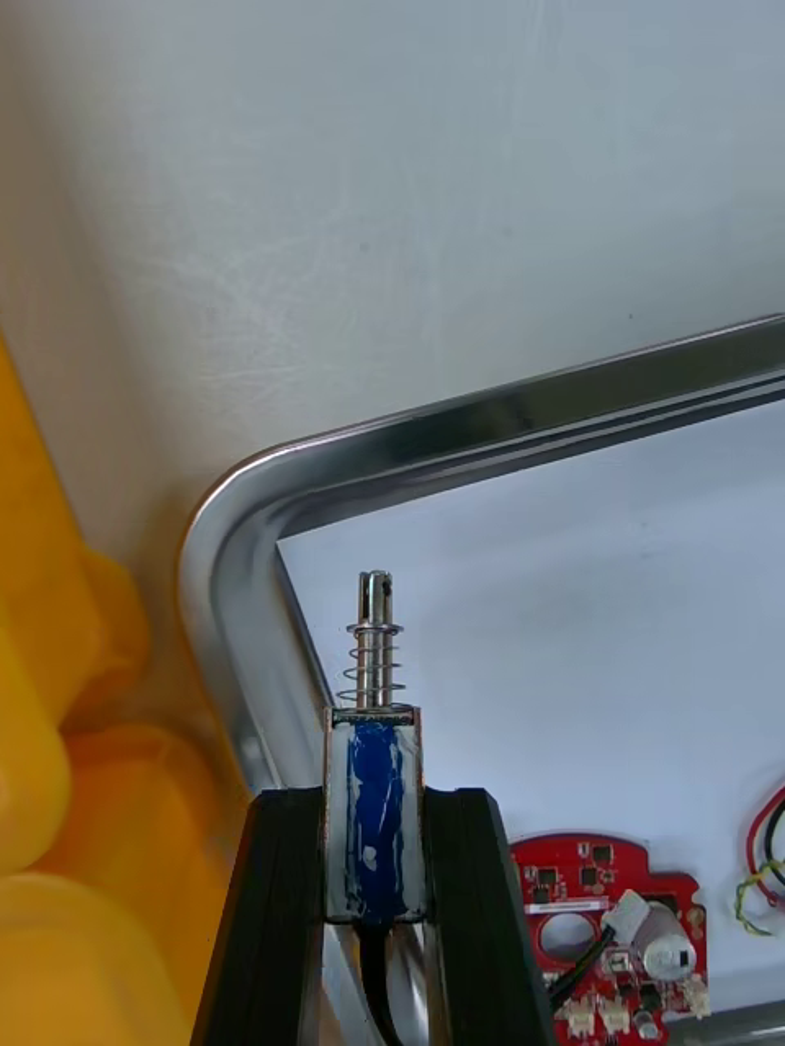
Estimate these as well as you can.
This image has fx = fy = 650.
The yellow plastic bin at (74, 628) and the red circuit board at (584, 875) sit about 17 cm from each other.
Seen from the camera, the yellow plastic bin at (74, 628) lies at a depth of 16 cm.
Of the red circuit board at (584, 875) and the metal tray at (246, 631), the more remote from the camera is the red circuit board.
